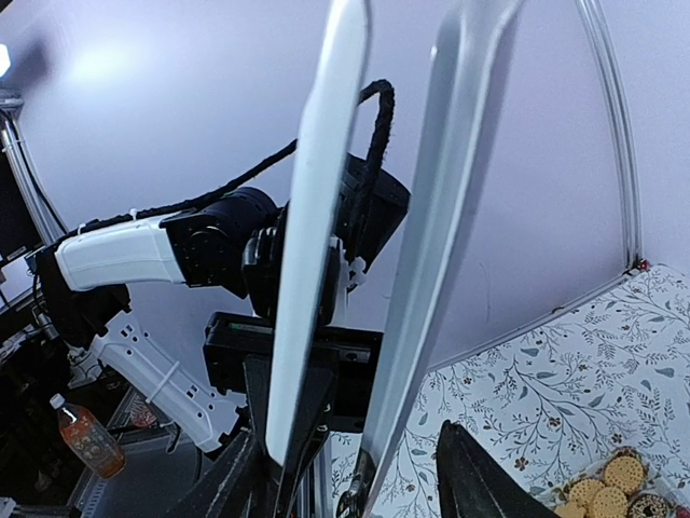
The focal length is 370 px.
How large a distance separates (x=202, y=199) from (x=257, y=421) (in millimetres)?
191

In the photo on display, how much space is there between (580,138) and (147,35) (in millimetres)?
736

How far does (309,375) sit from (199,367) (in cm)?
55.7

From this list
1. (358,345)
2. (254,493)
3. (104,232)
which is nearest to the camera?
(254,493)

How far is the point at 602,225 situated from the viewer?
594 millimetres

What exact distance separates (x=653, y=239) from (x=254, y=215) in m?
0.730

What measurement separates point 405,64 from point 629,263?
0.606 meters

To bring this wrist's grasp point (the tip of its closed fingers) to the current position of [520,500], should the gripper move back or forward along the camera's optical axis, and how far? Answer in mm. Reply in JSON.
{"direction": "back", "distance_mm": 39}

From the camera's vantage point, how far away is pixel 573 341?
501 mm

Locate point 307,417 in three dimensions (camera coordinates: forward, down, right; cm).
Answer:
(15.6, 7.3, -1.7)

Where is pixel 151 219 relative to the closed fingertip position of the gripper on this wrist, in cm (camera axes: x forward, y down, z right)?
(17.9, -8.3, -16.1)

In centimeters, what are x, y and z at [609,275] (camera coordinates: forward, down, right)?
(63.5, 3.9, 55.3)

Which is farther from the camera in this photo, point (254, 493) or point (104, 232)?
point (104, 232)

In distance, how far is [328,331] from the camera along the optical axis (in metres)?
0.194

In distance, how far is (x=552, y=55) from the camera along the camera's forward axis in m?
0.483

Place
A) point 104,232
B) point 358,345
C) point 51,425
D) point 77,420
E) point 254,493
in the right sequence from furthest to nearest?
point 51,425, point 77,420, point 104,232, point 358,345, point 254,493

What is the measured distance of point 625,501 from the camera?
0.791 ft

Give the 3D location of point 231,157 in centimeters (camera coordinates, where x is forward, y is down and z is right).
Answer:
(51.3, -14.8, -17.0)

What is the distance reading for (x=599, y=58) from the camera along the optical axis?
0.477 metres

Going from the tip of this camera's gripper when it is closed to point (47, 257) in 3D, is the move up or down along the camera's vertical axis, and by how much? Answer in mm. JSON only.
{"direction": "up", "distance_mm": 52}

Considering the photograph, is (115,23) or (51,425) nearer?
(115,23)

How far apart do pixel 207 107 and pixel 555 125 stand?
0.560 meters

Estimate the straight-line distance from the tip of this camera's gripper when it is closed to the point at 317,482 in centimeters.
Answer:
46.0

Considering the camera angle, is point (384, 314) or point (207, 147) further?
point (384, 314)

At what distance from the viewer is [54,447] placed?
190.2 centimetres

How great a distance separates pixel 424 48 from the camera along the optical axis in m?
0.474

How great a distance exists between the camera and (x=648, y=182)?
1.684ft
